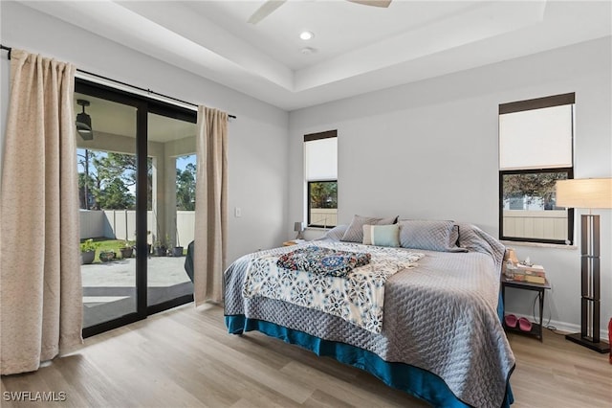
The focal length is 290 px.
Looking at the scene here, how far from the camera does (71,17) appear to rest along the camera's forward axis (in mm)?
2289

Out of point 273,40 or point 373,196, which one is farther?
point 373,196

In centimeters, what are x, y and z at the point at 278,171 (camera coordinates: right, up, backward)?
(-43, 50, -451)

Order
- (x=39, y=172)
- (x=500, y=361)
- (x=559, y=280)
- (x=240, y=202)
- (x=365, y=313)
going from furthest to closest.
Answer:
(x=240, y=202)
(x=559, y=280)
(x=39, y=172)
(x=365, y=313)
(x=500, y=361)

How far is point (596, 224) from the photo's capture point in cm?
240

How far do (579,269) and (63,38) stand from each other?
492 cm

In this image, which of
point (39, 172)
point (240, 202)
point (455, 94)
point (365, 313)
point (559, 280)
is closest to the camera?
point (365, 313)

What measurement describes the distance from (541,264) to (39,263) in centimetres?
434

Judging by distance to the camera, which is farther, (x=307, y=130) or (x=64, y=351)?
(x=307, y=130)

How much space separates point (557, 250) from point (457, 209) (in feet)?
3.10

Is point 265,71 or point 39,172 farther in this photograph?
point 265,71

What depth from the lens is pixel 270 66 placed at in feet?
11.3

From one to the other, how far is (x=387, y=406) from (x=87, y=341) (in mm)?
2460

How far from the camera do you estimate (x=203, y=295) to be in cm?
328

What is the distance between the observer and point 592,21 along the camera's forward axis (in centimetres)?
237

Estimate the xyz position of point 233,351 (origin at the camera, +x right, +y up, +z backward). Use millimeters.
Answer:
(-583, -1185, -2322)

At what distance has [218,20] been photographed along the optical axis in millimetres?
2727

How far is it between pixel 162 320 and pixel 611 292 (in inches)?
165

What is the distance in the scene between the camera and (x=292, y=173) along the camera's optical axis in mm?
4684

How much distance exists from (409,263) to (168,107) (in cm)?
291

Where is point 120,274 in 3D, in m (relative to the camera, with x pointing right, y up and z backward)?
(-1.84, -0.70, -2.85)

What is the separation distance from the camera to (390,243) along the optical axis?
3.05 metres

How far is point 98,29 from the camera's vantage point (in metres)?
2.44
